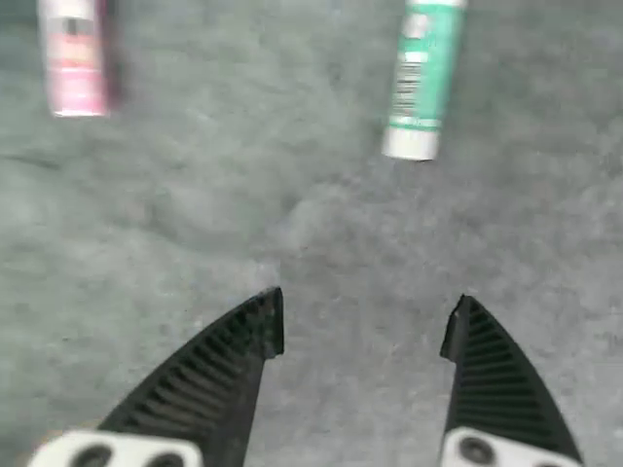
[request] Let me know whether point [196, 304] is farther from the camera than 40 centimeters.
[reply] No
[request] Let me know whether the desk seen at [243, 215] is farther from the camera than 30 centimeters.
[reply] No
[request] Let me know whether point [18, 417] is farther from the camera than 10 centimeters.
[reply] Yes
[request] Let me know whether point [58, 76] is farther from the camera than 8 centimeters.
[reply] Yes
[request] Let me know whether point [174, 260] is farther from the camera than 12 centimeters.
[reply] Yes
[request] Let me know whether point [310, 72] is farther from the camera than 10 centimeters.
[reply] Yes
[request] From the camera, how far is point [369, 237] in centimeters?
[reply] 21.9
